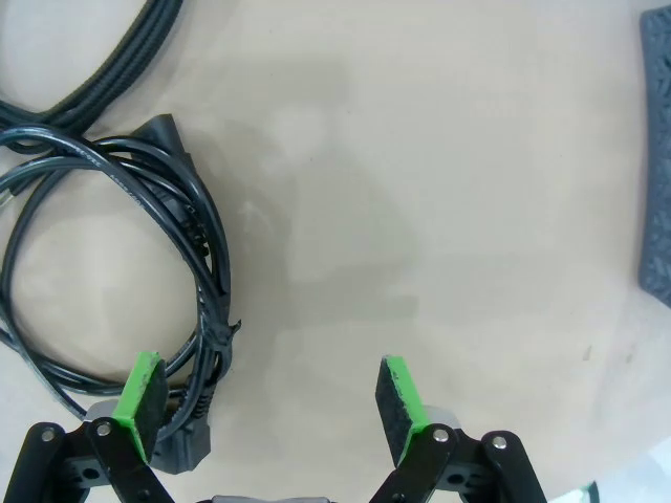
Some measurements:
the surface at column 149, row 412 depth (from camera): 0.100 m
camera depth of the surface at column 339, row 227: 0.172 m
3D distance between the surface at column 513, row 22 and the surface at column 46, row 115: 0.221 m
